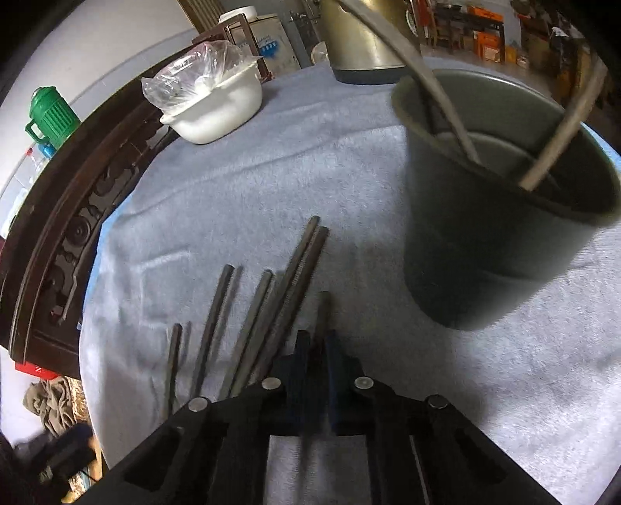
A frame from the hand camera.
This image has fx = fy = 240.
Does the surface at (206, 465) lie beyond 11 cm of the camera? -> no
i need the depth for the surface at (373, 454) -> 5.1 cm
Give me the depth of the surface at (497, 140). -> 6.9 cm
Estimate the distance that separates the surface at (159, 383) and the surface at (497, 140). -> 26.3 cm
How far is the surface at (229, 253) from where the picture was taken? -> 18.3 cm
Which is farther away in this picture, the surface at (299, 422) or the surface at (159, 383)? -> the surface at (159, 383)
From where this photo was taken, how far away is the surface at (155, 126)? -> 38.3 cm
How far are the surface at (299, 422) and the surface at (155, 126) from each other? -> 62.3 cm
